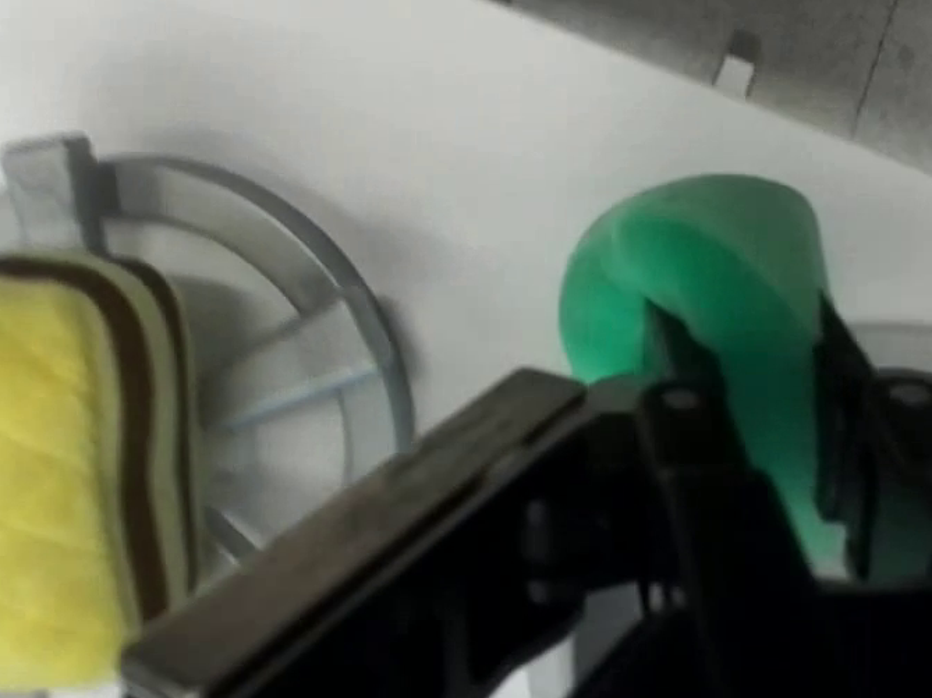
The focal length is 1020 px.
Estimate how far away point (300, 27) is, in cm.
23.0
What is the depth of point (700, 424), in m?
0.122
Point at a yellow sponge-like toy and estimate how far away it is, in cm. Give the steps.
Position in the image: (43, 344)
Edges: (31, 254), (71, 685)
Size in pixels = √((71 − 31)² + (685 − 254)²) = 433 px
Physical size ≈ 8.4 cm
Depth = focal length × physical size ÷ size in pixels = 1020 × 8.4 ÷ 433 = 19.8 cm
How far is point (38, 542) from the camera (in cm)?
19.4
